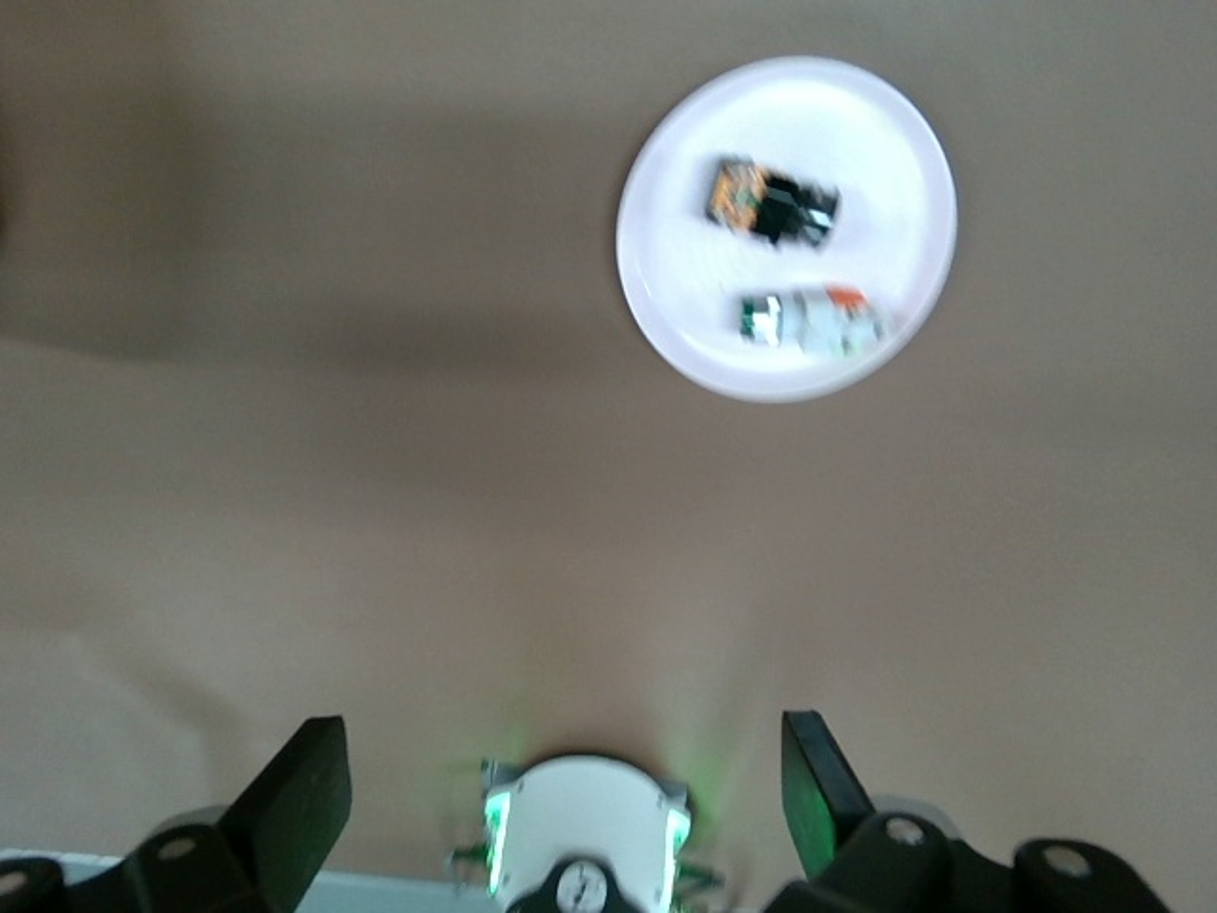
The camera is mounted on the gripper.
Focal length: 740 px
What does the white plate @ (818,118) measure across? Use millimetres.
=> about 184 mm
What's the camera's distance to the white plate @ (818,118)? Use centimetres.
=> about 38.3 cm
